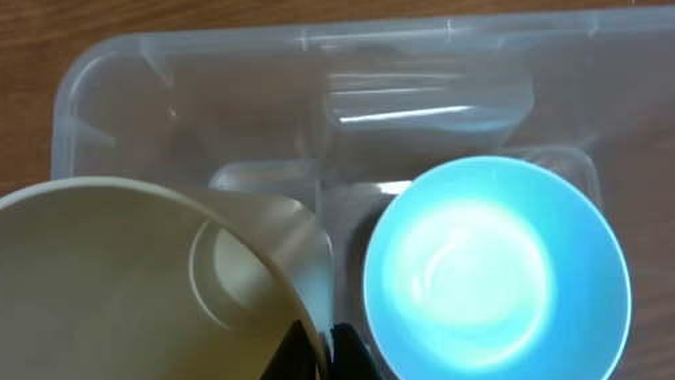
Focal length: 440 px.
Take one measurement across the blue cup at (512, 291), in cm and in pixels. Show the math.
Real size: about 12.0 cm
Edge pixels: (364, 291), (630, 291)
Size in pixels = 630 - 364 = 266 px
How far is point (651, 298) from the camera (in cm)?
26.1
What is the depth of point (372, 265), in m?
0.207
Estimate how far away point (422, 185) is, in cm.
21.3
